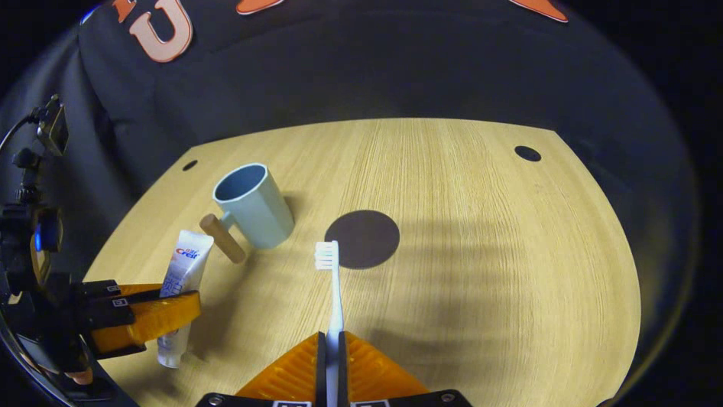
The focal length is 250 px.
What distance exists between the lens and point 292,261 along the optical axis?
0.947ft

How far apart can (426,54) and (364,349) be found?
52.2 centimetres

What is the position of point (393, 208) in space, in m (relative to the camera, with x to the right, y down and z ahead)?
(0.044, 0.007, 0.333)

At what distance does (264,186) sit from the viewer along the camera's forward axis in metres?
0.265

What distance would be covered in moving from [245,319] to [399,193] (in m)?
0.279

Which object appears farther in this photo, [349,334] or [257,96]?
[257,96]

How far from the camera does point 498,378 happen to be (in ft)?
0.478

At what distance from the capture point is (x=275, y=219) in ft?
0.958

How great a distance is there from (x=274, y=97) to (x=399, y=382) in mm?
651

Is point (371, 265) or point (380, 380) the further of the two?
point (371, 265)

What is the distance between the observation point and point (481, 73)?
1.265ft

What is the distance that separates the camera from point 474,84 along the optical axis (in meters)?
0.416

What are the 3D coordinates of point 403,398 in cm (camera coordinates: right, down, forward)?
(1.8, 7.6, 5.9)

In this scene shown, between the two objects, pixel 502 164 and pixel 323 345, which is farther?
pixel 502 164

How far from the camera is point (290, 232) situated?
12.70 inches

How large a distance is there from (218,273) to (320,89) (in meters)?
0.481

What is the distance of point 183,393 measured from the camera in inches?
5.66

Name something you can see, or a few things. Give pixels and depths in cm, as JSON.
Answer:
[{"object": "coaster", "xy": [362, 239], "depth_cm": 30.0}]
